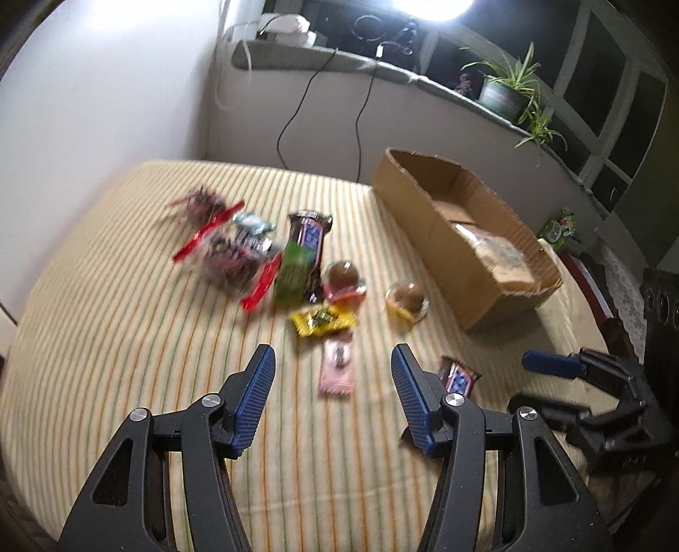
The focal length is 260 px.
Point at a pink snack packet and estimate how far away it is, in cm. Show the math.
Position in the image: (335, 380)
Edge pixels: (321, 363), (352, 363)
Apparent size = 352 - 321 = 31 px
Actual size ~ 2.1 cm
Distance from the camera = focal length * actual size / apparent size = 260 * 2.1 / 31 = 17.6 cm
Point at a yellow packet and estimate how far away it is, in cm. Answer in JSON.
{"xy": [321, 321], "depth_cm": 18.7}
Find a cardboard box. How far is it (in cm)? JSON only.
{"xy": [463, 278], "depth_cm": 21.8}
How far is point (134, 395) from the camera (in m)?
0.117
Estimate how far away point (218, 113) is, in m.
0.496
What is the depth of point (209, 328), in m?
0.166
